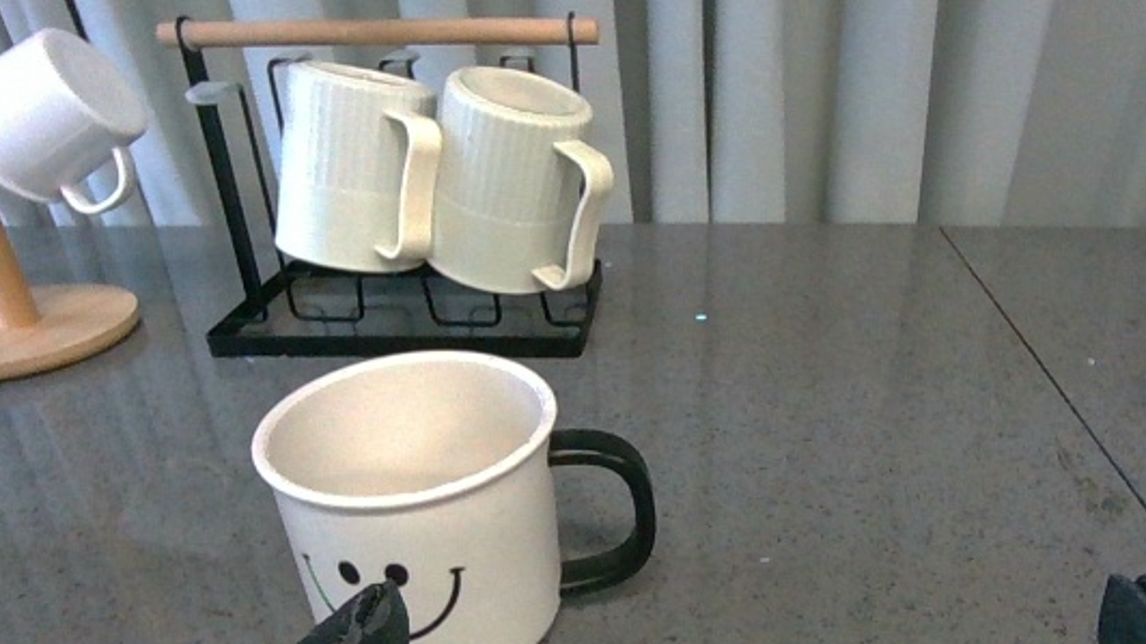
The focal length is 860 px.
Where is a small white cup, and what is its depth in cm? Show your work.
Location: (57, 110)
Edges: (36, 200), (71, 36)
Apparent size = √((71 − 36)² + (200 − 36)²) = 168 px
Physical size ≈ 9.3 cm
Depth = focal length × physical size ÷ apparent size = 860 × 9.3 ÷ 168 = 47.6 cm
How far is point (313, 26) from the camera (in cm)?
47.6
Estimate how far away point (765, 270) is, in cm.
63.4
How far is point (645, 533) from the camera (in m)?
0.319
